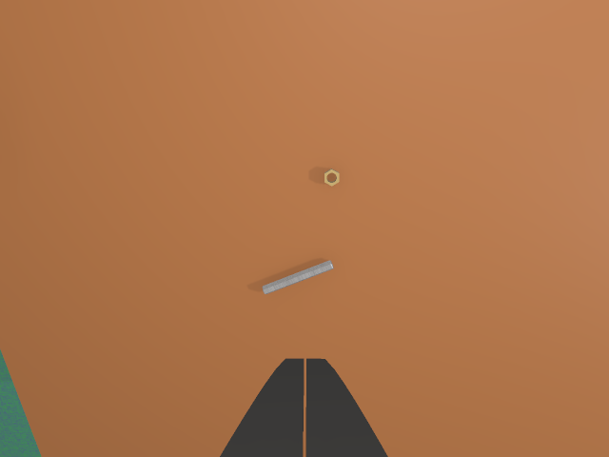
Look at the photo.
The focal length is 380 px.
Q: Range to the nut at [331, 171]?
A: 25.1 cm
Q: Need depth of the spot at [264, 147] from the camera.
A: 25.4 cm
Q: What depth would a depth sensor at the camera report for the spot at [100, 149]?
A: 25.9 cm
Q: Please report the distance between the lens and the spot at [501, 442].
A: 30.9 cm
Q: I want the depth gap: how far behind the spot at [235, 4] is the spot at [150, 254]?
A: 4.6 cm
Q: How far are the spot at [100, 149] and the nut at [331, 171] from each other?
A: 15.6 cm
